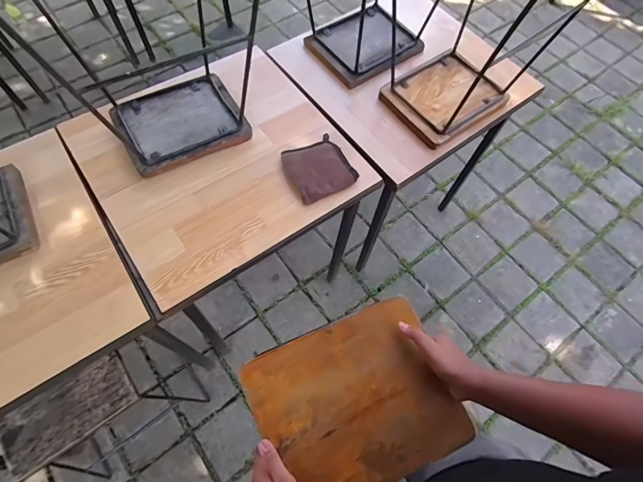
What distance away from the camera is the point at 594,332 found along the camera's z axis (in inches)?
63.28

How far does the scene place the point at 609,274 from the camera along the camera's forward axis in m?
1.737

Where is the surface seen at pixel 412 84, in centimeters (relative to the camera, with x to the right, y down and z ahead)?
(26.2, -45.3, 106.6)

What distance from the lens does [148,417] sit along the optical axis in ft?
4.383

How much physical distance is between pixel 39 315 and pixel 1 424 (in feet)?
1.214

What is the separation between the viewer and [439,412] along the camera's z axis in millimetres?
567

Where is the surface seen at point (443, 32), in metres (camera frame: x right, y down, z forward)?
(0.392, -0.674, 1.190)

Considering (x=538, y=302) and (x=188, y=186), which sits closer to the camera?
(x=188, y=186)

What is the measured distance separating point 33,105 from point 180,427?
184.9 cm

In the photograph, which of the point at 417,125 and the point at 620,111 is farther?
the point at 620,111

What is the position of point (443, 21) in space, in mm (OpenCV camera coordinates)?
(393, -706, 1187)

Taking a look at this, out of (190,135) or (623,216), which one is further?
(623,216)

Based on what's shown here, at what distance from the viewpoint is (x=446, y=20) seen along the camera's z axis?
1186mm

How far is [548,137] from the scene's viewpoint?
2.051 metres

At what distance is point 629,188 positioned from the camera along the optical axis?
6.462ft

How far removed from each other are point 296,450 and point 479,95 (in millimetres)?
990

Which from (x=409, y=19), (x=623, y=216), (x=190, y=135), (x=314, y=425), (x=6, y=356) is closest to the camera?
(x=314, y=425)

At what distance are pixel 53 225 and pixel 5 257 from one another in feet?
0.355

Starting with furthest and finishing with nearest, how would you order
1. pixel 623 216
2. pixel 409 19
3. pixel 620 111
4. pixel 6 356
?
1. pixel 620 111
2. pixel 623 216
3. pixel 409 19
4. pixel 6 356

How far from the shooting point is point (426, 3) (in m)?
1.239

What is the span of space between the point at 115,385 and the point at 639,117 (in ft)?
9.612

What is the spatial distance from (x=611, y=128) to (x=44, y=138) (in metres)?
2.656

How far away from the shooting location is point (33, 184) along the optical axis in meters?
0.857
